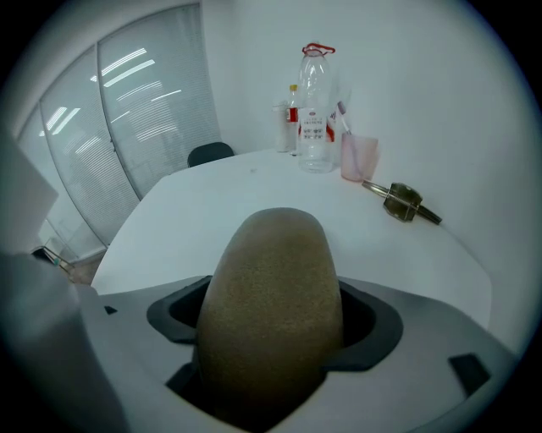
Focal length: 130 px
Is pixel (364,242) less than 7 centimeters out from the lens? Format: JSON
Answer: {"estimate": false}
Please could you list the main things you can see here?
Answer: I can see a white table, a large brownish rounded object, bottles, a pinkish cup, a dark object with rods, a dark chair and glass panels.
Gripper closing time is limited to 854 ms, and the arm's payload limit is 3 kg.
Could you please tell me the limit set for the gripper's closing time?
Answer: 854 ms
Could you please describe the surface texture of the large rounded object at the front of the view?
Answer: Finely speckled and matte
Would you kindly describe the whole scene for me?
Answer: A gripper holds a large, brownish rounded object in front of a white table in a pale room. Bottles, a pinkish cup and a dark tool-like object sit along the table's far and right side. A dark chair and glass panels with reflected lights are in the background.
